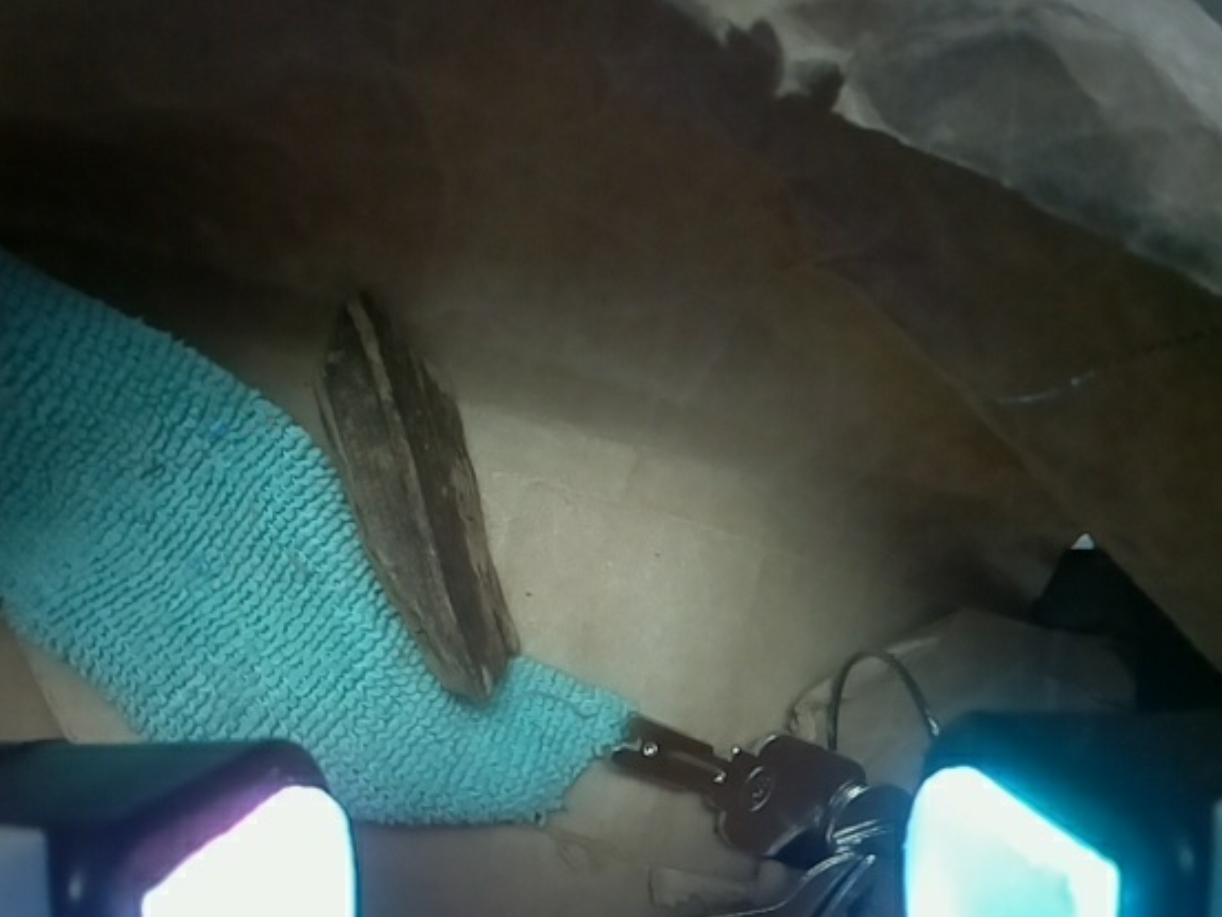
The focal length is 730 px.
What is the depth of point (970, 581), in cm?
15.4
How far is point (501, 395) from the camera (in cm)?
13.8
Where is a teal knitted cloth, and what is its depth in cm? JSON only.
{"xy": [187, 565], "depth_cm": 11.1}
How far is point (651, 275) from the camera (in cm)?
11.6
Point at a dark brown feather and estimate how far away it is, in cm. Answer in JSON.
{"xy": [419, 503], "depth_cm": 11.8}
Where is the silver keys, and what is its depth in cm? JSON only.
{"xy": [795, 845], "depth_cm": 13.7}
